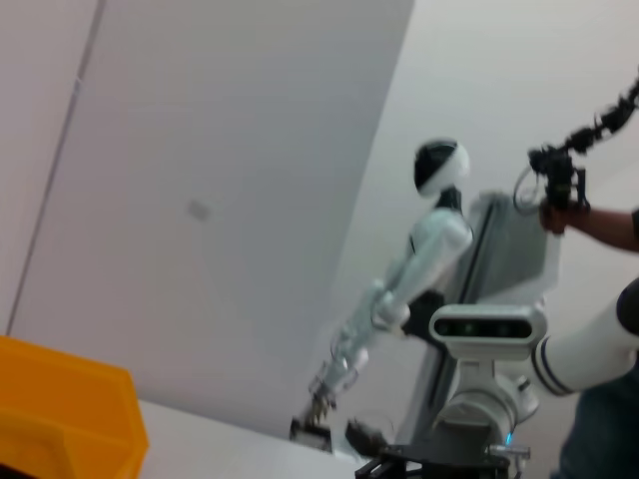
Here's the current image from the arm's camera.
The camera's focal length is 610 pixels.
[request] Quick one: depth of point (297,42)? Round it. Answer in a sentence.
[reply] The camera is 32 in from point (297,42).
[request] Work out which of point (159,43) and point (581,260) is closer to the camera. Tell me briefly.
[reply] Looks like point (159,43).
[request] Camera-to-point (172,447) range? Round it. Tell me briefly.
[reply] Close to 27 in.
